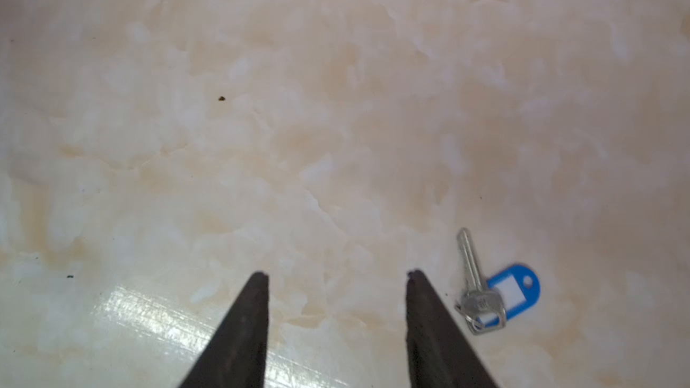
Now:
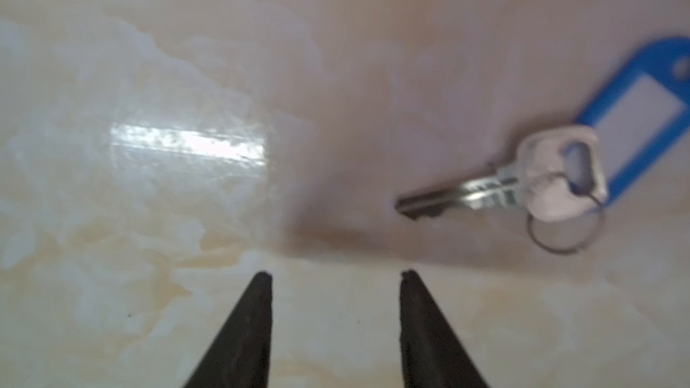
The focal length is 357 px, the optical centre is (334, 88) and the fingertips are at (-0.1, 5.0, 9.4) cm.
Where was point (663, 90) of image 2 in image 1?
[518, 287]
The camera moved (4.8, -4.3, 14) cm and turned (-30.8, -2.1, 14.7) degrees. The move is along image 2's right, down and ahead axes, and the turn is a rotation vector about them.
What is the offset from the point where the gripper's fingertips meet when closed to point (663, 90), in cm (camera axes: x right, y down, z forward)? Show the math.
Same point in image 1: (518, 287)
Lens distortion: small
With the camera's turn undone = (518, 287) rotated by (30.8, 2.1, -14.7) degrees = (533, 32)
Parallax in x = 533 - 663 = -130 px
Pixels from centre = 533 - 334 = 199 px
Depth = (focal length * move right - pixels from centre * move ahead) / parallax = (357 * 4.8 - 199 * 14) / (-130) = (1713.6 - 2786) / (-130) = -1072.4 / (-130) = 8.2 cm
Right of the camera = (x - centre x) * depth / focal length = (663 - 334) * 8.2 / 357 = 7.6 cm
Down from the camera = (y - centre y) * depth / focal length = (90 - 88) * 8.2 / 357 = 0.0 cm
Offset = (right, down, depth) - fingertips = (7.6, 0.0, 8.2) - (-0.1, 5.0, 9.4) = (7.7, -5.0, -1.2) cm
Between the fingers? no
